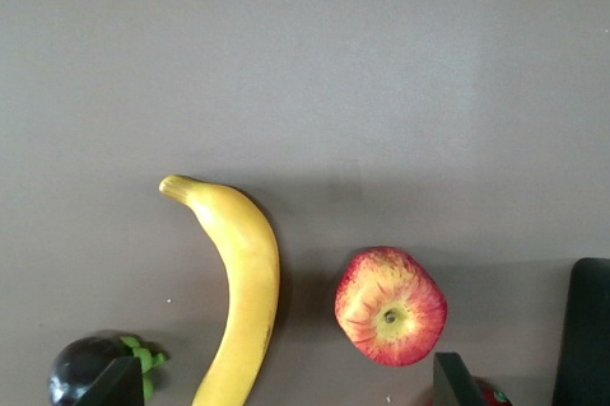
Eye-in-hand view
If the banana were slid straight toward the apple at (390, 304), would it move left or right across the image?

right

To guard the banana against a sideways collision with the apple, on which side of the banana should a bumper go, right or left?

right

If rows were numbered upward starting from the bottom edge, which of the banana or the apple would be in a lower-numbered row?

the apple

